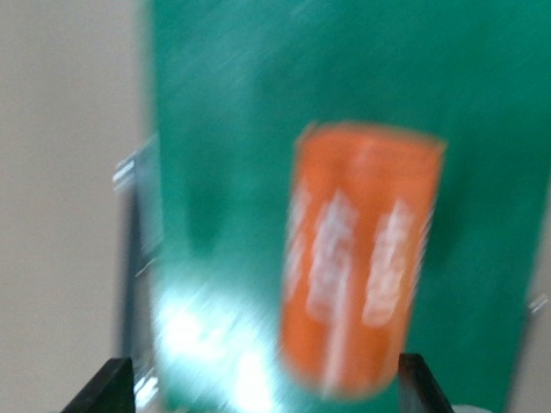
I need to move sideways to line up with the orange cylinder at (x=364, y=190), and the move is 0.030 meters right.
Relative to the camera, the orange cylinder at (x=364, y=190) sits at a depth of 0.131 meters.
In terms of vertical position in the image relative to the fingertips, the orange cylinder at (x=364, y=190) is further up.
